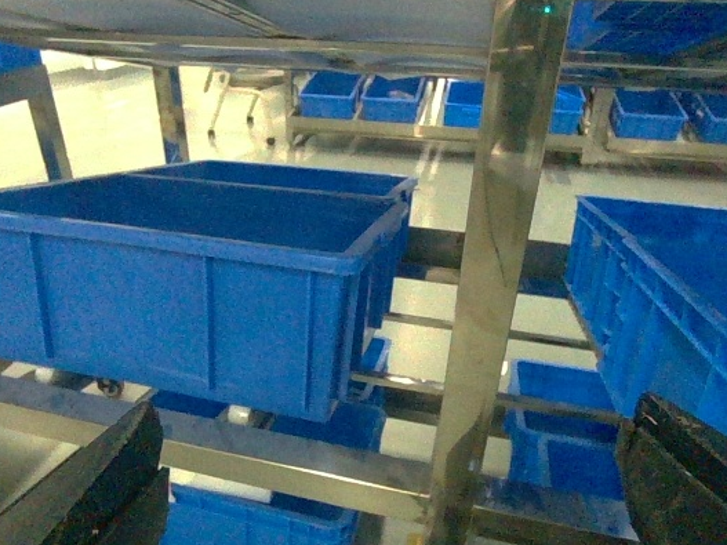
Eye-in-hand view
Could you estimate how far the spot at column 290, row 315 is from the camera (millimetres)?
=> 506 millimetres
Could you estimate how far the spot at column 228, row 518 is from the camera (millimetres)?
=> 757 millimetres
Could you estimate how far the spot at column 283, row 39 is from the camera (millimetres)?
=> 576 millimetres
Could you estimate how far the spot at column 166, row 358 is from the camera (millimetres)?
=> 554 millimetres
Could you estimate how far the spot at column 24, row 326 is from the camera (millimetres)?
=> 585 millimetres
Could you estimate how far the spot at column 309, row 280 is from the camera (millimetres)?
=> 489 millimetres
